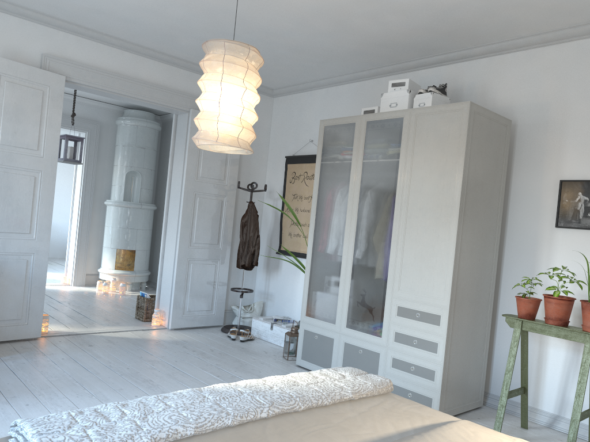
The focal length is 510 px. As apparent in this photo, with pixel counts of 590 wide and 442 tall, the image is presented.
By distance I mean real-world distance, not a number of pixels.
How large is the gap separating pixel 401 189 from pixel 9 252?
3255 mm

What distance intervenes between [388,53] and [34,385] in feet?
12.5

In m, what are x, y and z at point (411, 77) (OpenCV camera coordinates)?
(1.07, -1.40, 4.70)

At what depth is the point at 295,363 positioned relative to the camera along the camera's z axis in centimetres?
458

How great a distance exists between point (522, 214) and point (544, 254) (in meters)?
0.34

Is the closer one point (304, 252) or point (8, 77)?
point (8, 77)

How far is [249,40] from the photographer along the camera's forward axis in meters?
4.51

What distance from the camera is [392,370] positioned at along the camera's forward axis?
3.74m

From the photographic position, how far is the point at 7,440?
1.47 metres

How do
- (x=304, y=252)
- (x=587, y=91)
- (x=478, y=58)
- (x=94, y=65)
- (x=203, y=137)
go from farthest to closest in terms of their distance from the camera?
(x=304, y=252) → (x=94, y=65) → (x=478, y=58) → (x=587, y=91) → (x=203, y=137)

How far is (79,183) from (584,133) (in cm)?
673

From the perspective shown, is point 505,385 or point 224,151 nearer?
point 224,151

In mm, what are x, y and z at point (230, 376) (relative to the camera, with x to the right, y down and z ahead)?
(-506, 1148, 4020)

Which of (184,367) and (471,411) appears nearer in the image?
(471,411)

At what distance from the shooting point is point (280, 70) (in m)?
5.30

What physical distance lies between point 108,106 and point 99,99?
25cm

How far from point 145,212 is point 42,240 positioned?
3.29 metres

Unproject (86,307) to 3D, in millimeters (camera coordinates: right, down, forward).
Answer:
(-2535, 931, 6199)

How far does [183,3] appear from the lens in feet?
12.6

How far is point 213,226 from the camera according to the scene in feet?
18.5

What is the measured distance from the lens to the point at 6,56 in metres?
4.27

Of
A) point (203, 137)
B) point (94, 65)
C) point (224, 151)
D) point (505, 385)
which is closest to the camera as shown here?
point (203, 137)

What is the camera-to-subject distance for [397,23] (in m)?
3.84
